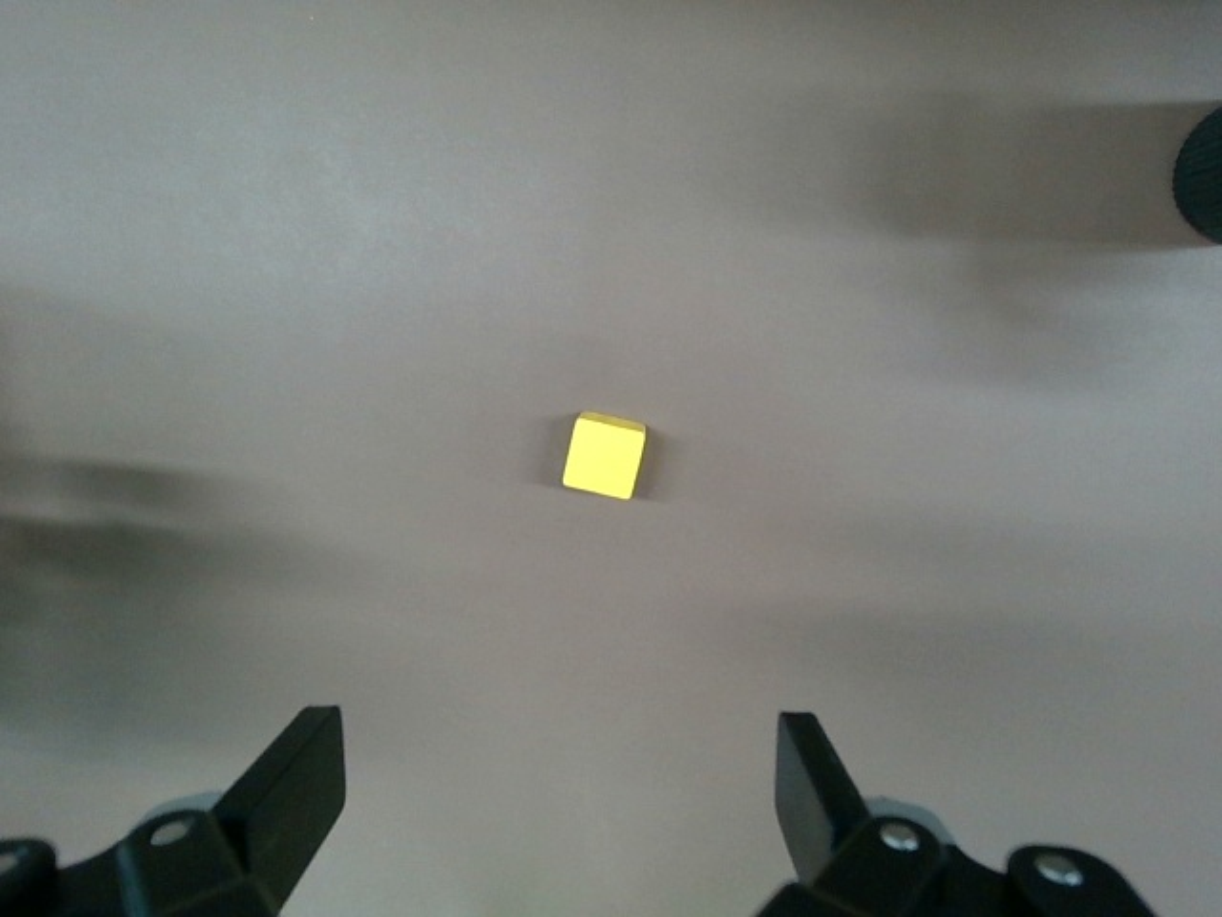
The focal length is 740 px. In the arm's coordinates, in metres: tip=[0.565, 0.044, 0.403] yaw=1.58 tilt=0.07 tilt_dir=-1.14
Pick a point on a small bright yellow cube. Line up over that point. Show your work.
Small bright yellow cube: at (608, 444)
Going straight down, the gripper lands at: (628, 472)
Offset right in the image: about -0.014 m
Offset up in the image: about 0.020 m
Image right, in the arm's axes = (cos(yaw), sin(yaw)) = (cos(1.58), sin(1.58)) = (-0.009, 1.000)
Image up, in the arm's axes = (-sin(yaw), cos(yaw)) = (-1.000, -0.009)
Move = offset right * image right + offset up * image up = -0.014 * (-0.009, 1.000) + 0.020 * (-1.000, -0.009) = (-0.020, -0.014) m
Goal = tip + move = (0.565, 0.044) + (-0.020, -0.014) = (0.545, 0.030) m
Distance to move = sqrt((-0.020)^2 + (-0.014)^2) = 0.024 m
Lined up before moving (within 0.02 m)? 0.024 >= 0.02, so no
